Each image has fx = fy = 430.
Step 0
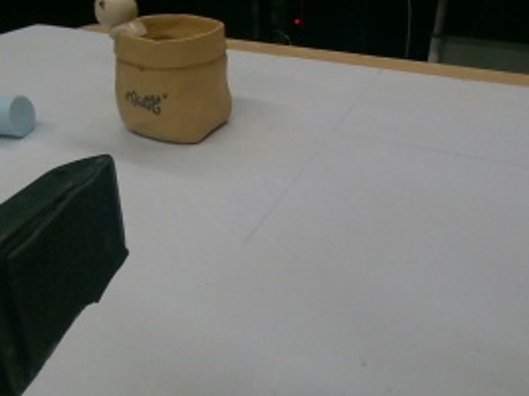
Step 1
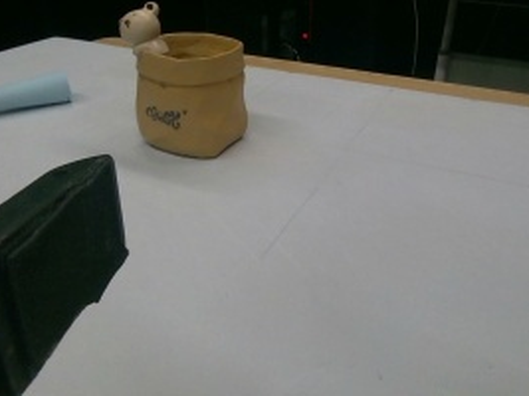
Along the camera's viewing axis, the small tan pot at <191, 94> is 11.5 inches out.
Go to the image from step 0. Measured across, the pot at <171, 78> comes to 3.1 inches.
